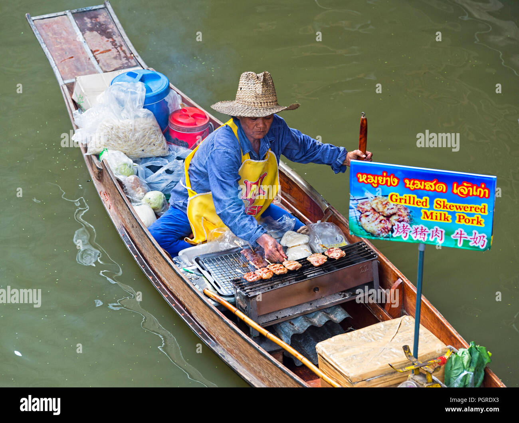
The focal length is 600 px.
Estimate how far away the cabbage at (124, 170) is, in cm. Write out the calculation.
Endpoints: (116, 169), (134, 169)
True size ~ 17.2 cm
Size in pixels = 134 - 116 = 18 px
Depth = focal length * true size / size in pixels = 600 * 17.2 / 18 = 573.3 cm
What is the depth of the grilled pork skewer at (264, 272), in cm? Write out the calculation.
Endpoints: (255, 273), (273, 273)
True size ~ 13.4 cm
Size in pixels = 273 - 255 = 18 px
Depth = focal length * true size / size in pixels = 600 * 13.4 / 18 = 446.7 cm
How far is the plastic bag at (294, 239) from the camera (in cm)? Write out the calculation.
Endpoints: (282, 237), (308, 242)
True size ~ 21.3 cm
Size in pixels = sqrt((308 - 282)**2 + (242 - 237)**2) = 26 px
Depth = focal length * true size / size in pixels = 600 * 21.3 / 26 = 491.5 cm
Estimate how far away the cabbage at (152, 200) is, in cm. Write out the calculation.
Endpoints: (145, 193), (163, 208)
True size ~ 21.9 cm
Size in pixels = sqrt((163 - 145)**2 + (208 - 193)**2) = 23 px
Depth = focal length * true size / size in pixels = 600 * 21.9 / 23 = 571.3 cm
